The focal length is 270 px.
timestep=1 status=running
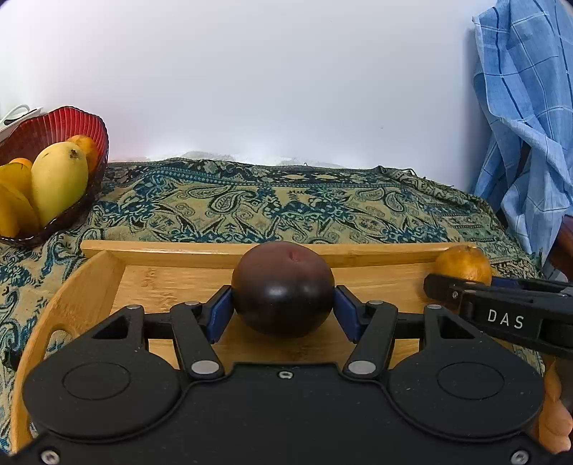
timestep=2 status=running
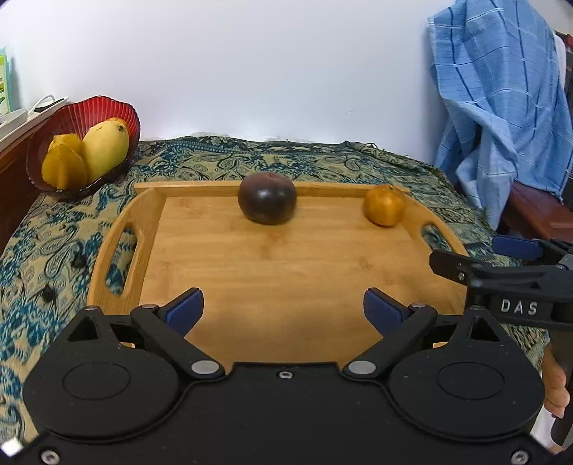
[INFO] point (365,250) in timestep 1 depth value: 8.5 inches.
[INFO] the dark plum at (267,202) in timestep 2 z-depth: 10.8 inches.
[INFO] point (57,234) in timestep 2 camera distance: 9.9 inches.
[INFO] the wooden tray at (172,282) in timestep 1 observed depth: 7.3 inches.
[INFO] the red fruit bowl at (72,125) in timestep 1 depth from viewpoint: 10.7 inches.
